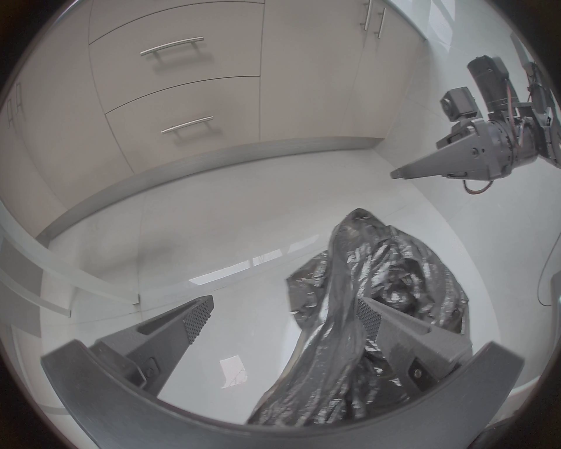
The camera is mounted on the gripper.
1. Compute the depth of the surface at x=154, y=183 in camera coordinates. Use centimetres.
48.2 centimetres
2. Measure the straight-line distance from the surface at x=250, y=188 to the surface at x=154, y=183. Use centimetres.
40.2 centimetres
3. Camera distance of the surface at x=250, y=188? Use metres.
0.518 metres
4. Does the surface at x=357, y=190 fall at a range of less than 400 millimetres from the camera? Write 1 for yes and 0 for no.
0
